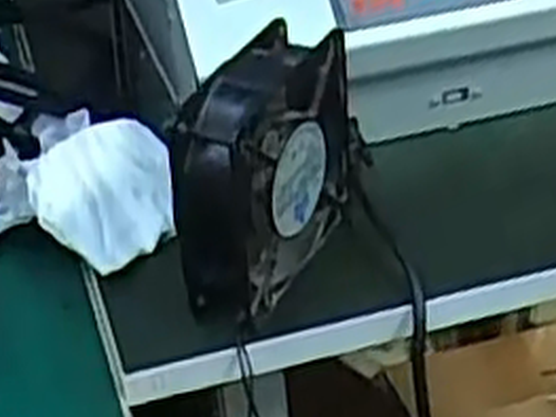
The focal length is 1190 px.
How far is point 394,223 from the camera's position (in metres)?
0.75

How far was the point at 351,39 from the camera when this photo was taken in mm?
666

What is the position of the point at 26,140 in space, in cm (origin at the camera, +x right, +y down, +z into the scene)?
(-15.5, -4.2, 73.2)

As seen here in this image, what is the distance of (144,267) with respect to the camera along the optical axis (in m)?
0.65

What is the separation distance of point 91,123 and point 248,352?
0.574 ft

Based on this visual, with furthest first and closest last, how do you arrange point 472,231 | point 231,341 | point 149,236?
point 472,231 > point 149,236 > point 231,341

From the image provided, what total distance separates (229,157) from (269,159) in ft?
0.10

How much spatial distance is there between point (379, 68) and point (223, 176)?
155 mm

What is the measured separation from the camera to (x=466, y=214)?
771 millimetres

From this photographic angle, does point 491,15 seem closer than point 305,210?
No

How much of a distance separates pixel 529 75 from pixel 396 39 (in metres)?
0.10

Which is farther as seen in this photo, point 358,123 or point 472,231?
point 472,231

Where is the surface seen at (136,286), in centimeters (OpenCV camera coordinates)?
(-7.6, 4.2, 63.7)

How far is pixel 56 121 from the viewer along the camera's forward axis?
727mm

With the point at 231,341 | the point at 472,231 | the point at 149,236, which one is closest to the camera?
the point at 231,341

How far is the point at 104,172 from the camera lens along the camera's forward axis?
0.67 metres

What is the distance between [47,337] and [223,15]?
205mm

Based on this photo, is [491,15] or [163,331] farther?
[491,15]

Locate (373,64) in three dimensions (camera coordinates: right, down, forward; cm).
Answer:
(5.4, -8.2, 68.1)

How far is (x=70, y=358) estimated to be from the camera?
612mm

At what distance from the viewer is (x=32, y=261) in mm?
671

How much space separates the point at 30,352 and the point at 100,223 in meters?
0.08

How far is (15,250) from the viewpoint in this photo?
2.221 ft
